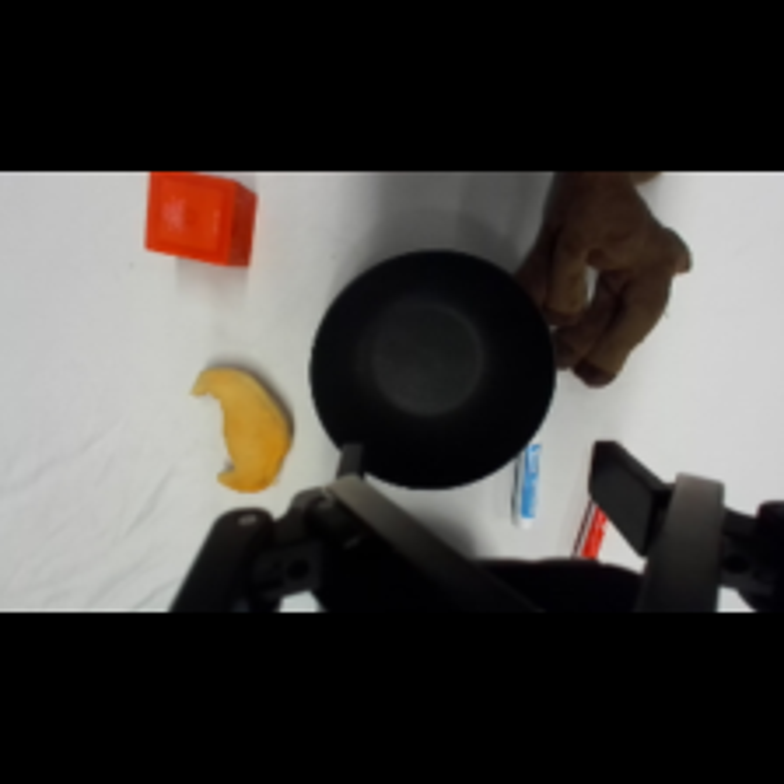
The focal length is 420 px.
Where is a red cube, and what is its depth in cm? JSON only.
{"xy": [201, 218], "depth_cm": 28.3}
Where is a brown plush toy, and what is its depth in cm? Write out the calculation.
Pixel: (603, 281)
Endpoints: (540, 231), (663, 305)
Size in pixels = sqrt((663 - 540)**2 + (305 - 231)**2) = 144 px
Physical size ~ 10.5 cm
Depth = focal length * physical size / size in pixels = 420 * 10.5 / 144 = 30.6 cm
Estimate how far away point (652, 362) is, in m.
0.365
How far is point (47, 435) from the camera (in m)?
0.367
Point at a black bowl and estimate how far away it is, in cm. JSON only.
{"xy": [435, 369], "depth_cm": 35.7}
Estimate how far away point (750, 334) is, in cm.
36.2
